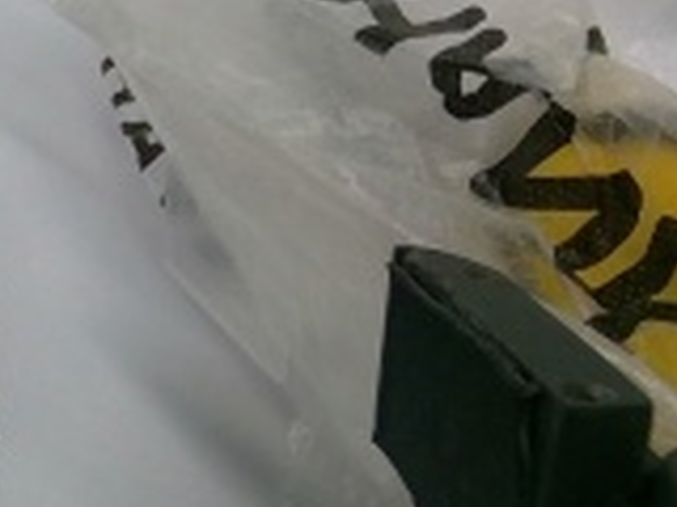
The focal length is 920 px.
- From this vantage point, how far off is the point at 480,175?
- Roughly 0.159 m
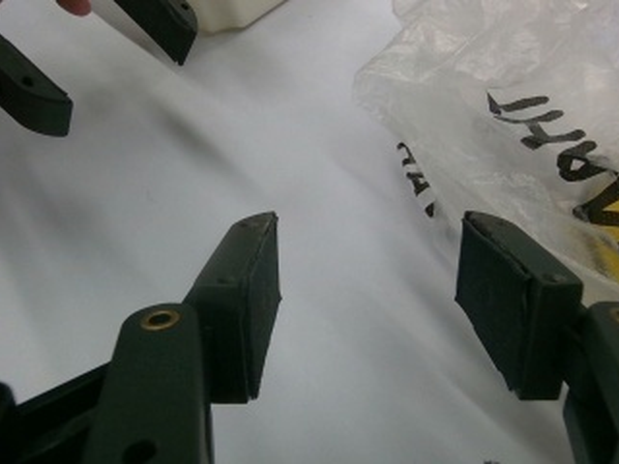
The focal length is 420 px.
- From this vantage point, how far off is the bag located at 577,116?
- Roughly 0.148 m
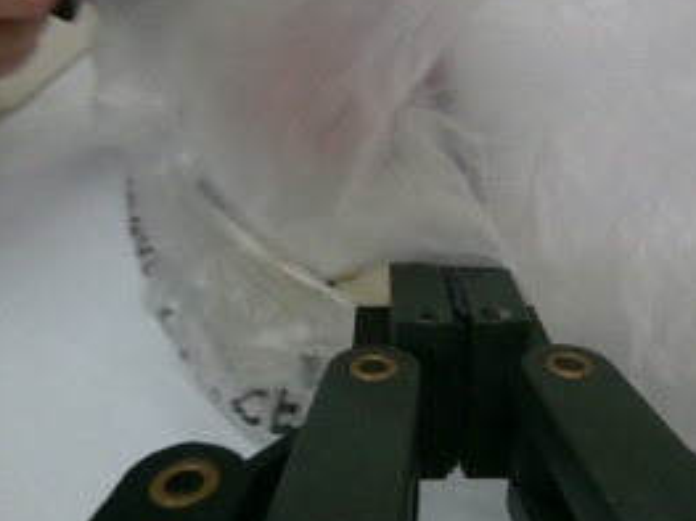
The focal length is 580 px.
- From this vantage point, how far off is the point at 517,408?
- Roughly 0.073 m
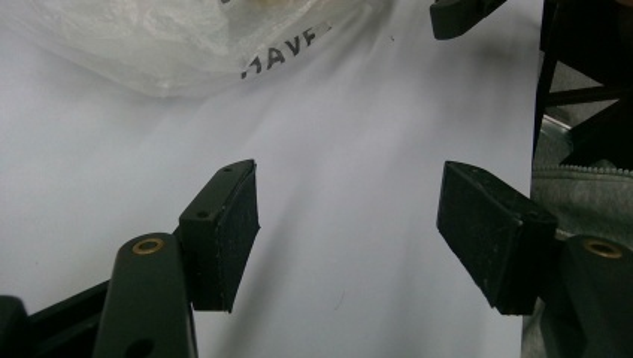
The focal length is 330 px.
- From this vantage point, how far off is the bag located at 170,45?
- Roughly 0.143 m
